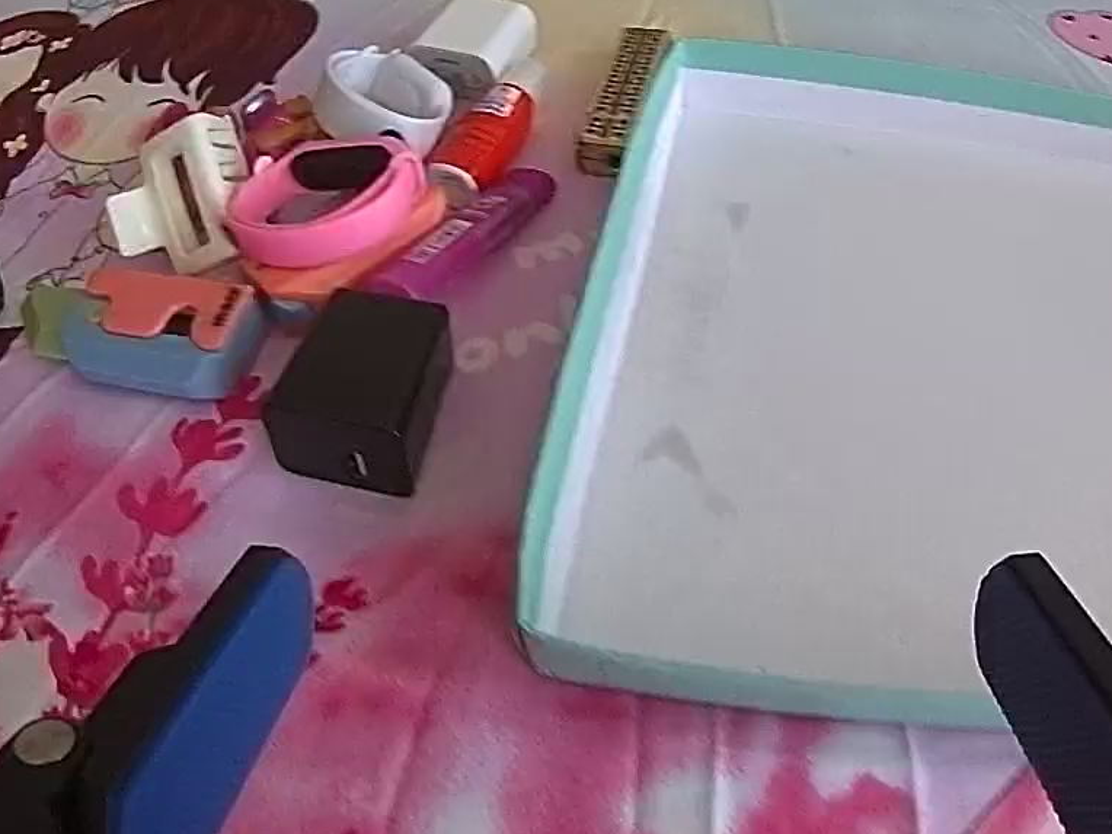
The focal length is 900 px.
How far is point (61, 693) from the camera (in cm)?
18.6
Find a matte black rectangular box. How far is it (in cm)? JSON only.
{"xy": [357, 398], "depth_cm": 22.7}
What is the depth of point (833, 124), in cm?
33.8
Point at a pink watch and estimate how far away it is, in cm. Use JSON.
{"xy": [382, 181], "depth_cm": 27.0}
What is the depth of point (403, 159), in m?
0.276
